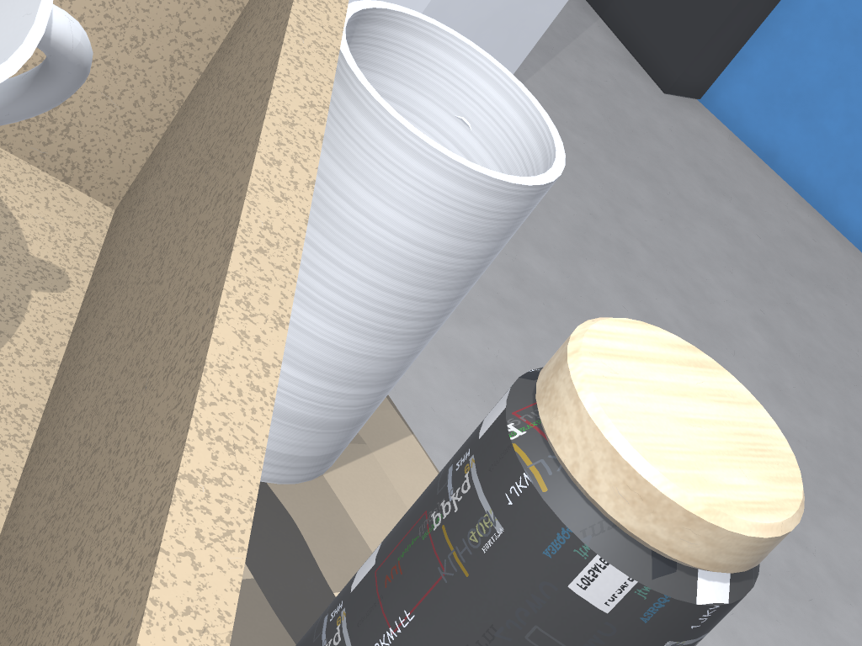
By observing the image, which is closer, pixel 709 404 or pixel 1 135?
pixel 709 404

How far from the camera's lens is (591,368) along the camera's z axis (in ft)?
1.232

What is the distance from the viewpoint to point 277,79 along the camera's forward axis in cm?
40.6

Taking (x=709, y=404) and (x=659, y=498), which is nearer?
(x=659, y=498)

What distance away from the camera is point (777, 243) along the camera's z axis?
2717mm

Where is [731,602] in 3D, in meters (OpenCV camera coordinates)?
(0.060, 0.056, 0.382)

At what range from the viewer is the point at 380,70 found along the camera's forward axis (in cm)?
50.5

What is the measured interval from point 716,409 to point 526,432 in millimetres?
42

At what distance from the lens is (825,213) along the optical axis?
9.505 ft

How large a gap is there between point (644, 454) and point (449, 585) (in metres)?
0.052

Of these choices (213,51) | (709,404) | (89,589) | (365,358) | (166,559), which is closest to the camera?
(166,559)

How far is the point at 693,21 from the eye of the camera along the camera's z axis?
9.373 ft

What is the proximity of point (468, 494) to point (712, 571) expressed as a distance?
0.051 metres

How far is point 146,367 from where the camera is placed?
368mm

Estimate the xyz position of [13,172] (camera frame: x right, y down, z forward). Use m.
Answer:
(-0.118, -0.042, 0.539)

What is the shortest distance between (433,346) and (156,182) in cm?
147.9

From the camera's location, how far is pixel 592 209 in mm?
2445

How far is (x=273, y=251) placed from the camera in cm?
35.4

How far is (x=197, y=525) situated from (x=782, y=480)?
0.146 metres

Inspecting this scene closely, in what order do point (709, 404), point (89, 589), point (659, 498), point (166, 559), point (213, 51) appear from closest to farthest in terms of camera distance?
point (166, 559) → point (89, 589) → point (659, 498) → point (709, 404) → point (213, 51)

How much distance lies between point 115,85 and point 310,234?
0.100 metres

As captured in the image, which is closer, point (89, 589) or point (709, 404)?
point (89, 589)

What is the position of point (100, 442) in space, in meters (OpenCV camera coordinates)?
(-0.064, 0.023, 0.372)
